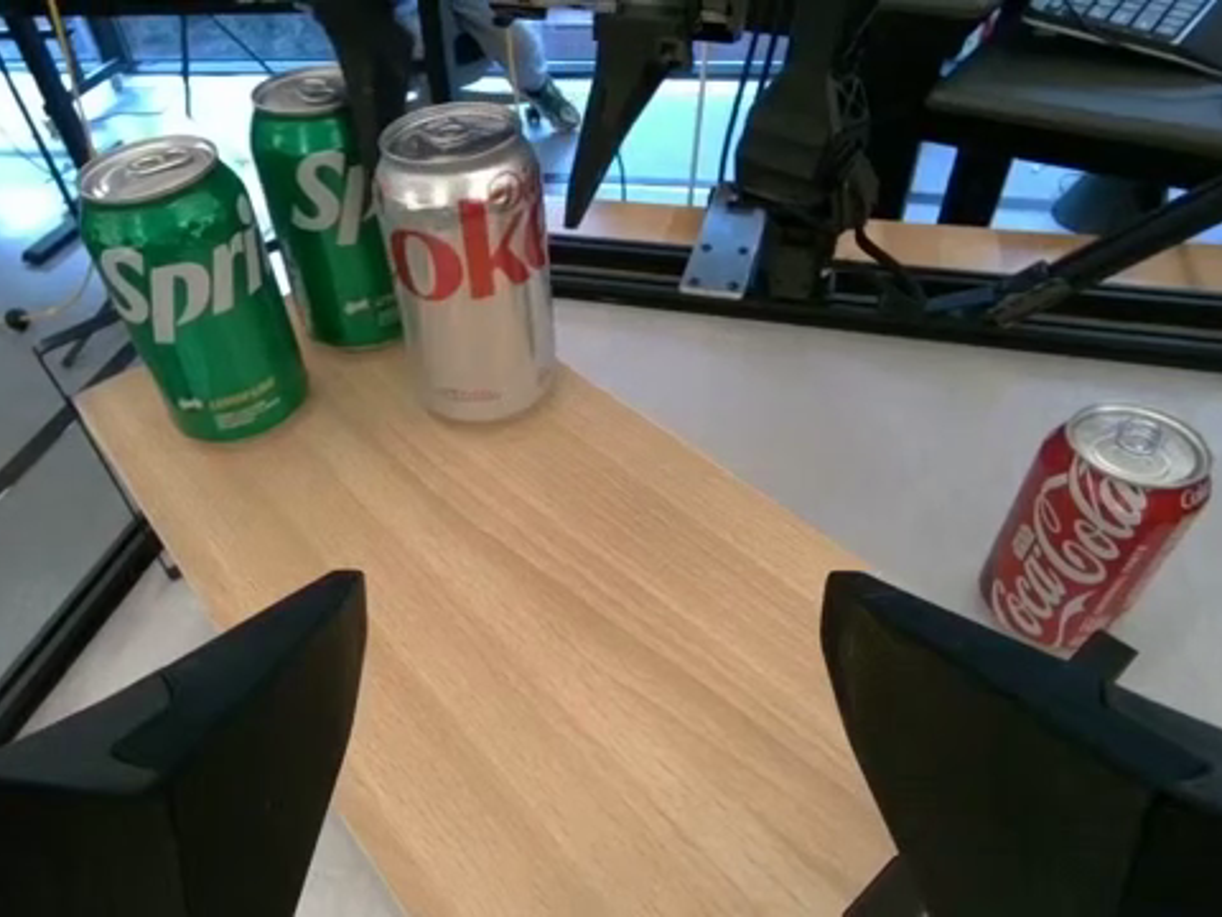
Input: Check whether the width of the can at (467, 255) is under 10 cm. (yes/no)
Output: Yes
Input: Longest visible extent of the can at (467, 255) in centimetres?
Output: 12.8 cm
